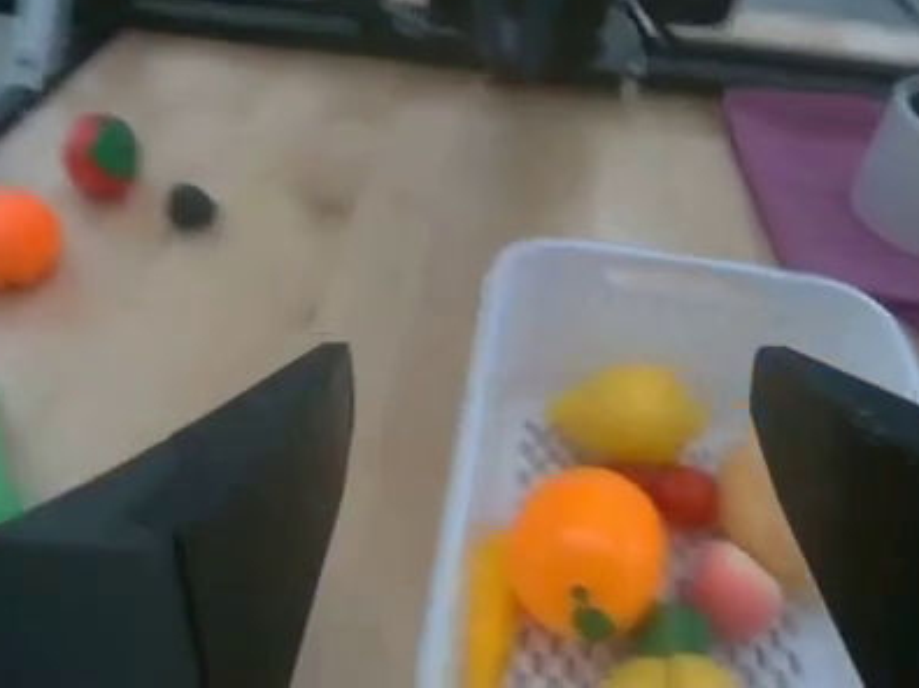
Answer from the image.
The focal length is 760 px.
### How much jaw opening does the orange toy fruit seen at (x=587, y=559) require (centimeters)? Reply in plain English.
roughly 5.1 centimetres

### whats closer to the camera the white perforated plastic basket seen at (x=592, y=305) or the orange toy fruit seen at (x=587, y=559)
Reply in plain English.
The orange toy fruit, it seems.

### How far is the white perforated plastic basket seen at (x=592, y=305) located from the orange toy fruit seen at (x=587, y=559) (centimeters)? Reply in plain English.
It comes to 10.3 centimetres.

